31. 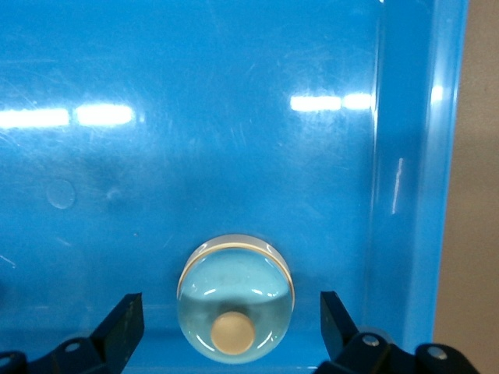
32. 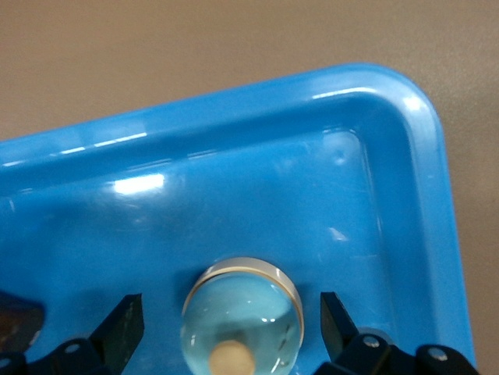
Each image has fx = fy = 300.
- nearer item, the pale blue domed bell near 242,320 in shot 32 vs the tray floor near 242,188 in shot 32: pale blue domed bell
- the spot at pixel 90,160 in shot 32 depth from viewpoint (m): 0.144
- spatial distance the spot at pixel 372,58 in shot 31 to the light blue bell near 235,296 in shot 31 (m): 0.139
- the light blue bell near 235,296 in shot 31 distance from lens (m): 0.142
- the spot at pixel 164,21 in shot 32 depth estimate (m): 0.160
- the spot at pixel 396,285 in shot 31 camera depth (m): 0.154
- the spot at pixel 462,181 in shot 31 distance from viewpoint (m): 0.170
